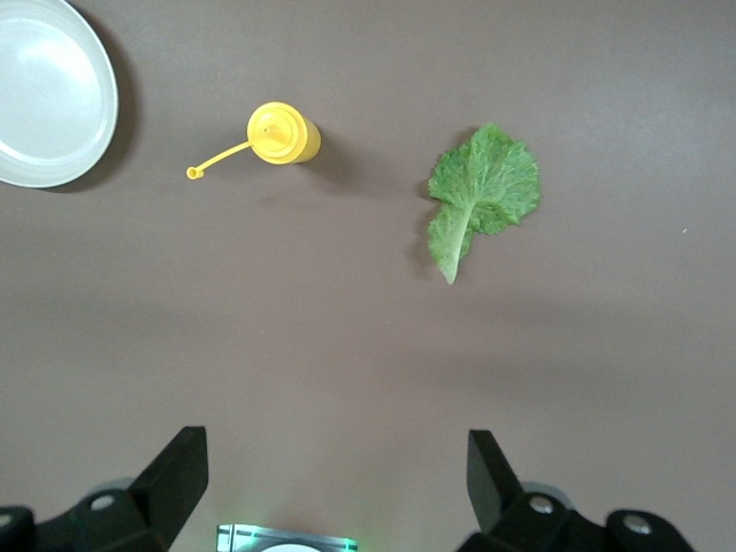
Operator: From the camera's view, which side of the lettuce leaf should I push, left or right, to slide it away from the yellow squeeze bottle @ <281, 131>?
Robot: left
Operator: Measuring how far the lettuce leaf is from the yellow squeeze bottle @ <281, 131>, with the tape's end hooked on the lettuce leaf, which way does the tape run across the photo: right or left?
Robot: left
